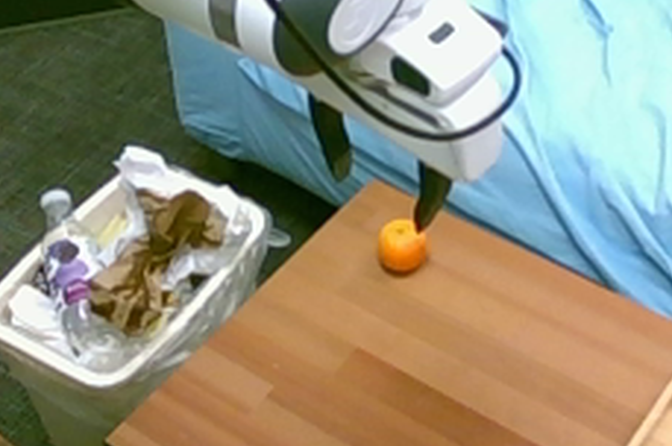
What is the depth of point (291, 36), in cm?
67.3
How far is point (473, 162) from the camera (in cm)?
82.9
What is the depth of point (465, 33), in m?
0.788
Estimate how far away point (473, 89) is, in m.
0.798
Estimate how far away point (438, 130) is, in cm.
83.3
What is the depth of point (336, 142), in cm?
95.7
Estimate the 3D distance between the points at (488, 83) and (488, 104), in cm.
1.4
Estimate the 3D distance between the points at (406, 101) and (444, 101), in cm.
5.2
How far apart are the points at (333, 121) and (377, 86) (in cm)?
9.5
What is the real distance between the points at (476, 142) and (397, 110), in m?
0.070
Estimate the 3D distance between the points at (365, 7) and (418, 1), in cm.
9.5
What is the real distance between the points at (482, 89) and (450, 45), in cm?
4.1
